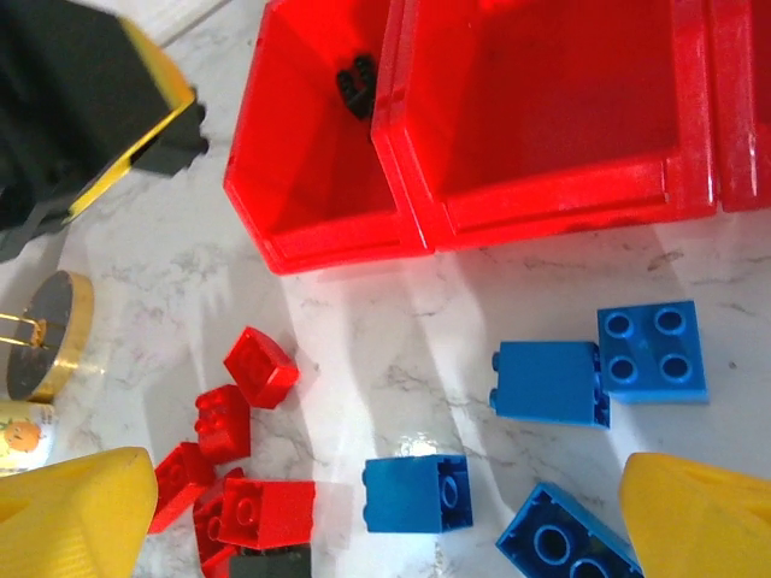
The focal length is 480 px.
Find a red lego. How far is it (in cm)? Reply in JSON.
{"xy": [258, 364], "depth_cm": 30.2}
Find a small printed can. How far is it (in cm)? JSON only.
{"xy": [28, 424], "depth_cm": 46.5}
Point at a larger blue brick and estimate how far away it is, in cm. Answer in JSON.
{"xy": [652, 364], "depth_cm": 16.2}
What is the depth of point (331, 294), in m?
0.315
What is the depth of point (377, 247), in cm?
25.9
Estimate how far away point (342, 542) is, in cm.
25.4
